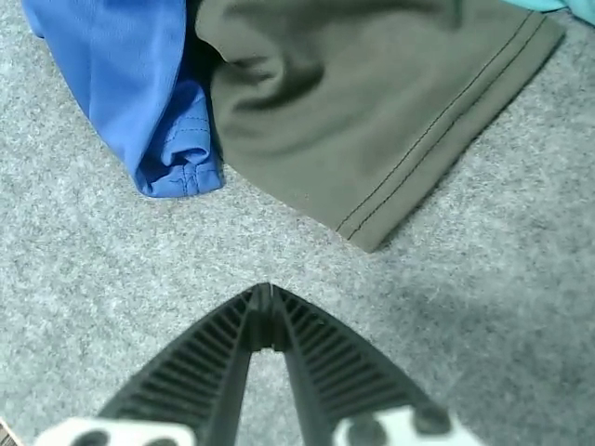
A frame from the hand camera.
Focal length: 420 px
> How far is the olive shirt at column 372, row 121 from where the picture was taken?
Looks like 20.4 cm.
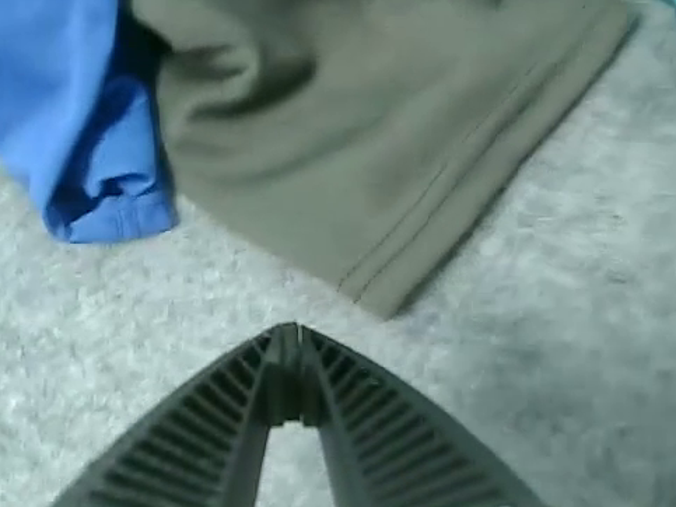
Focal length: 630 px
> How far is the surface at column 69, row 423 from where the picture was taken?
Looks like 22.5 cm.
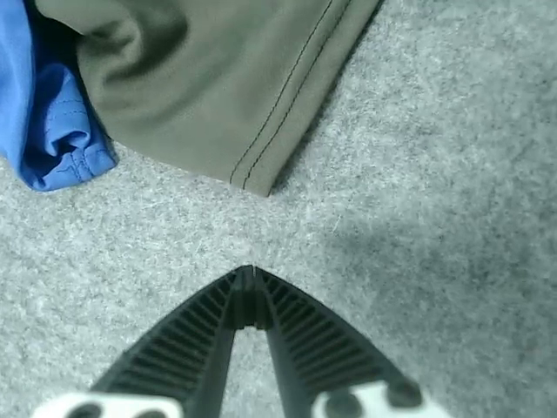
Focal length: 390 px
> How far is the dark olive shirt at column 218, row 78 from where the picture was taken?
Looks like 18.6 cm.
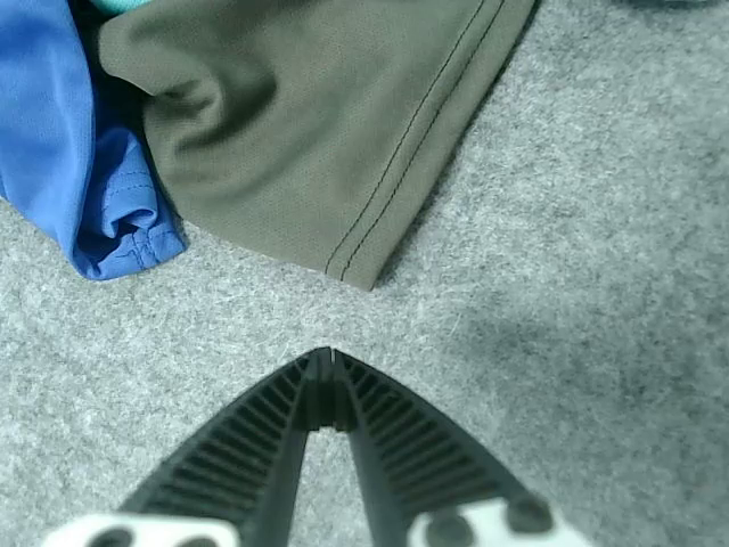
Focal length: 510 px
> How far is the surface at column 320, row 31 from where the picture was taken?
Looks like 20.5 cm.
